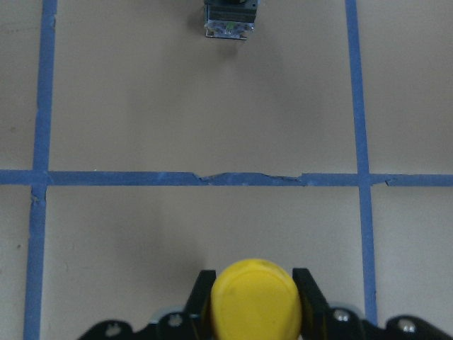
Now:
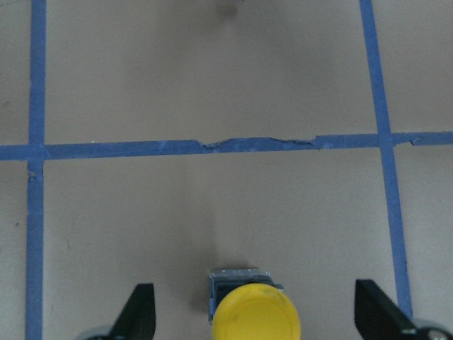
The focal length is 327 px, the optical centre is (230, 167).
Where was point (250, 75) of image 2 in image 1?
[246, 114]
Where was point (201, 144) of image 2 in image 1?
[197, 177]
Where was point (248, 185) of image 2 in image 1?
[238, 217]
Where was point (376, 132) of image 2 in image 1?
[356, 172]
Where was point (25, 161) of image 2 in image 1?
[28, 186]
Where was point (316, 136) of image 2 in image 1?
[303, 174]
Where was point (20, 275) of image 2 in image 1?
[20, 294]
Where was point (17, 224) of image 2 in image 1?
[19, 246]
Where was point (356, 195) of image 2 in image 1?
[335, 230]
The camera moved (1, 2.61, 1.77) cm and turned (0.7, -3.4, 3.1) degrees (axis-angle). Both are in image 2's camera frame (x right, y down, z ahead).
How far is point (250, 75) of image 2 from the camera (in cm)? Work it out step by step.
Match in image 1: (246, 114)
Lens distortion: small
Without the rotation = (246, 114) rotated by (-0.7, 3.4, -3.1) degrees = (263, 117)
Disparity in y = 117 − 75 = 42 px
Pixels from centre = 117 − 167 = -50 px
Depth = (focal length × move down − pixels from centre × move ahead) / disparity = (327 × 2.61 − (-50) × 1.77) / 42 = (853.47 − (-88.5)) / 42 = 941.97 / 42 = 22.4 cm
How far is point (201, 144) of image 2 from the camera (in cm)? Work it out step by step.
Match in image 1: (197, 177)
Lens distortion: small
Without the rotation = (197, 177) rotated by (-0.7, 3.4, -3.1) degrees = (217, 182)
Disparity in y = 182 − 144 = 38 px
Pixels from centre = 182 − 167 = 15 px
Depth = (focal length × move down − pixels from centre × move ahead) / disparity = (327 × 2.61 − 15 × 1.77) / 38 = (853.47 − 26.55) / 38 = 826.92 / 38 = 21.8 cm
